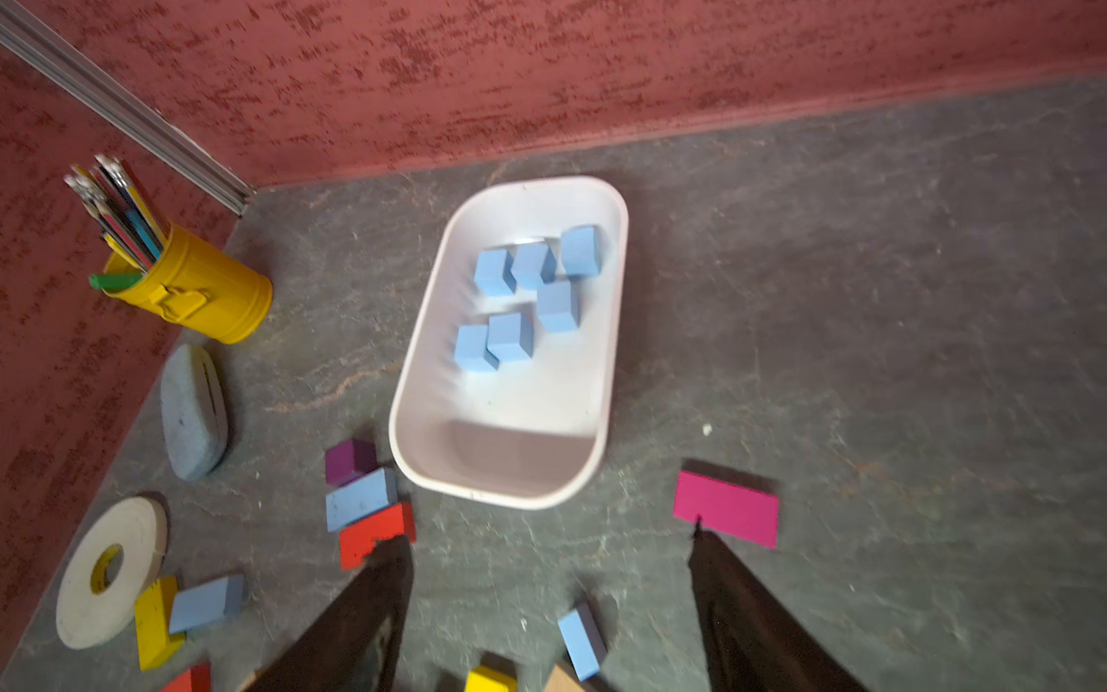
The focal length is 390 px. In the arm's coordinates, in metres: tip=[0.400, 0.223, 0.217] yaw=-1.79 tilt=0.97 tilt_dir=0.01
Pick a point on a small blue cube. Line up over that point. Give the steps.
Small blue cube: at (509, 327)
Spot straight below the gripper: (644, 555)
Gap right in the image ≈ -0.090 m
Gap up in the image ≈ 0.159 m
Image right, in the arm's axes = (cos(yaw), sin(yaw)) = (cos(-1.79), sin(-1.79)) = (-0.217, -0.976)
Image up, in the arm's axes = (-sin(yaw), cos(yaw)) = (0.976, -0.217)
Move = gap right * image right + gap up * image up = -0.090 * (-0.217, -0.976) + 0.159 * (0.976, -0.217) = (0.175, 0.053) m
New position = tip + move = (0.400, 0.223) + (0.175, 0.053) = (0.575, 0.276) m
Distance to move = sqrt(0.175^2 + 0.053^2) = 0.183 m
Already lined up (within 0.02 m)? 0.183 >= 0.02, so no
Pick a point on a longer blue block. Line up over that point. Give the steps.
Longer blue block: at (366, 496)
Spot straight below the gripper: (644, 555)
Gap right in the image ≈ -0.224 m
Gap up in the image ≈ 0.040 m
Image right, in the arm's axes = (cos(yaw), sin(yaw)) = (cos(-1.79), sin(-1.79)) = (-0.217, -0.976)
Image up, in the arm's axes = (-sin(yaw), cos(yaw)) = (0.976, -0.217)
Move = gap right * image right + gap up * image up = -0.224 * (-0.217, -0.976) + 0.040 * (0.976, -0.217) = (0.088, 0.210) m
New position = tip + move = (0.400, 0.223) + (0.088, 0.210) = (0.488, 0.433) m
Distance to move = sqrt(0.088^2 + 0.210^2) = 0.228 m
Already lined up (within 0.02 m)? 0.228 >= 0.02, so no
